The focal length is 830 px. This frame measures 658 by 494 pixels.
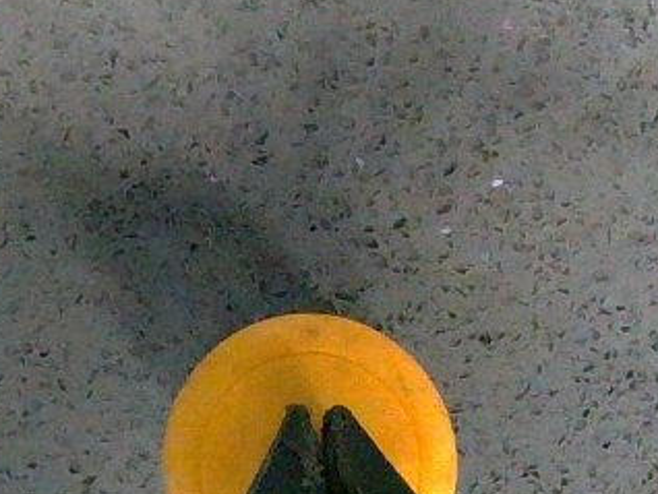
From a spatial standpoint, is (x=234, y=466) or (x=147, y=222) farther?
(x=147, y=222)

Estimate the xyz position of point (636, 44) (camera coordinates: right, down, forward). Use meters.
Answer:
(0.062, -0.042, 0.174)

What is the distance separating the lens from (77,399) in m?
0.159

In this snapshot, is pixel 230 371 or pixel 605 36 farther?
pixel 605 36

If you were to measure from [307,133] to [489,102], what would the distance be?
1.47 inches

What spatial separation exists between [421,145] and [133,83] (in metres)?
0.060

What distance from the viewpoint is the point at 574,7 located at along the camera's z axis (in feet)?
0.572

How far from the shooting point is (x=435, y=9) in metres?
0.172

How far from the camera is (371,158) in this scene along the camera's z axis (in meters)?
0.168

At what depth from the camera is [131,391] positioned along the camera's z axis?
0.160 metres

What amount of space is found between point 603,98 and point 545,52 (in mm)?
15

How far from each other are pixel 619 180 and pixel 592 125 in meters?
0.012

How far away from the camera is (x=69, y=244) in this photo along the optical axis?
0.533 feet

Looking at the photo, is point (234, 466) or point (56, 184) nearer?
point (234, 466)

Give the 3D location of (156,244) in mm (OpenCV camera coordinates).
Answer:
(-35, 0, 164)

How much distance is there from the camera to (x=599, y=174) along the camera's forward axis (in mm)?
171

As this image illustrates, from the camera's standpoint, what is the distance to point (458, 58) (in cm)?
17.2

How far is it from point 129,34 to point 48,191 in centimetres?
3.7

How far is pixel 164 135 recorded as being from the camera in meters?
0.166

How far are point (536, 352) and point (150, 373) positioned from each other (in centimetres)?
7.6

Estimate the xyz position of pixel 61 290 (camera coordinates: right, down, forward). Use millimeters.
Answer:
(-54, 9, 161)
